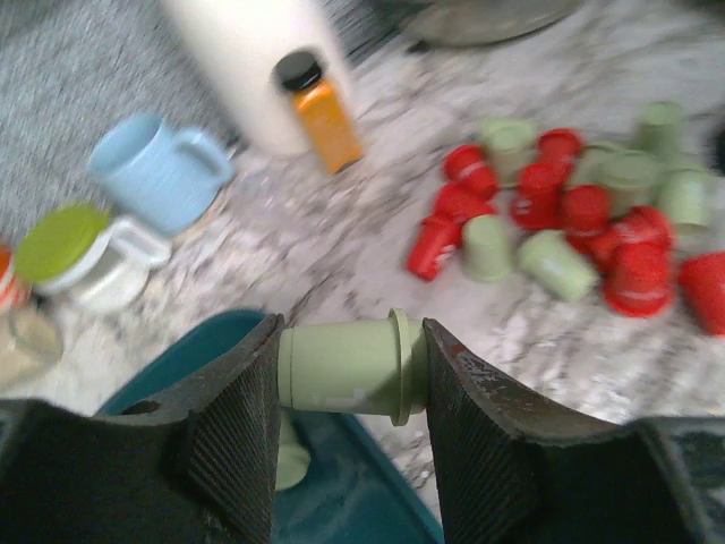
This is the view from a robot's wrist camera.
Operator: To move the blue mug to the centre of the picture, should it be slid right or left?
Robot: right
Operator: Suppose something hits the orange spice bottle seen at x=323, y=116 on the side next to the blue mug. Does the orange spice bottle seen at x=323, y=116 move right or left in the image?
Robot: right
